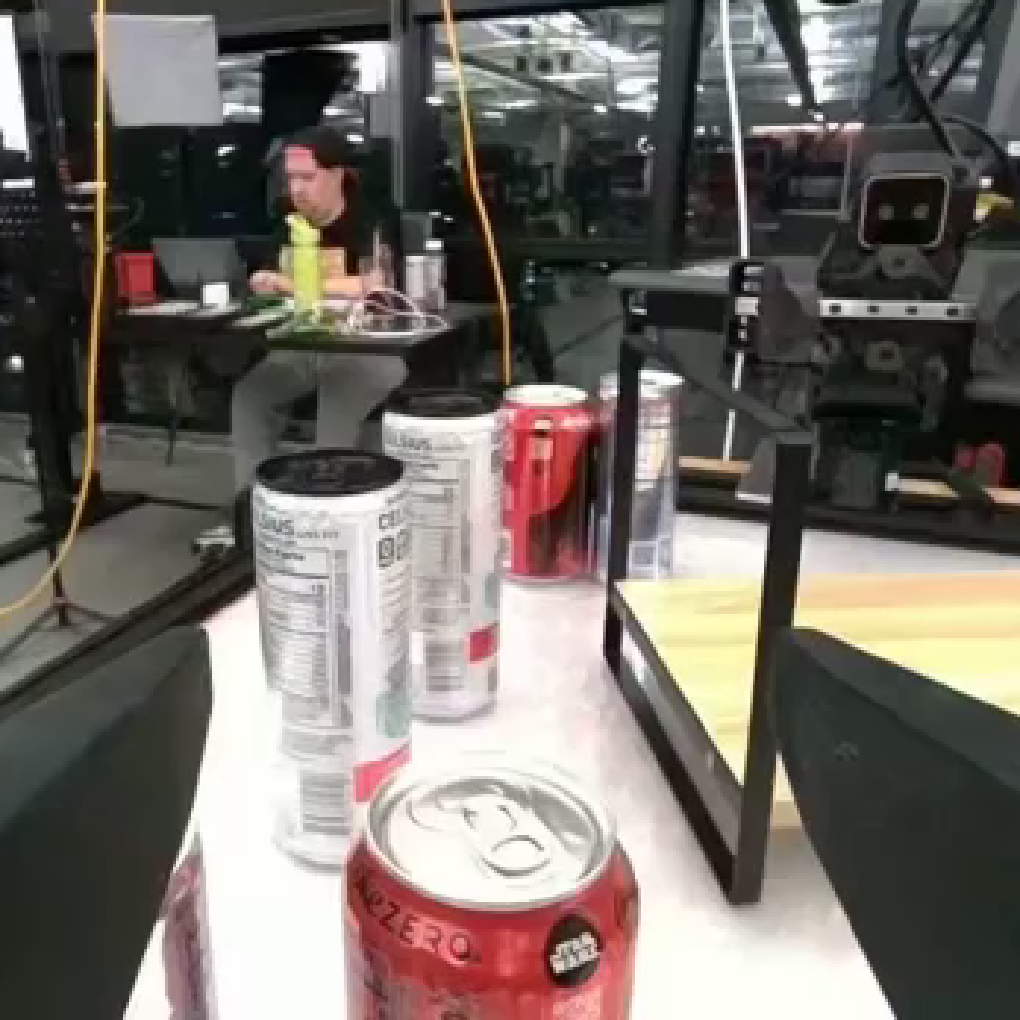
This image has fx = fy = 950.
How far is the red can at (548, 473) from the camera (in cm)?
63.7
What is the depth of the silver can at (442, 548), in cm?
47.1
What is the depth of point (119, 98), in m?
3.445
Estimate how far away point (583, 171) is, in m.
3.528
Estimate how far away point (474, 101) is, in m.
3.558
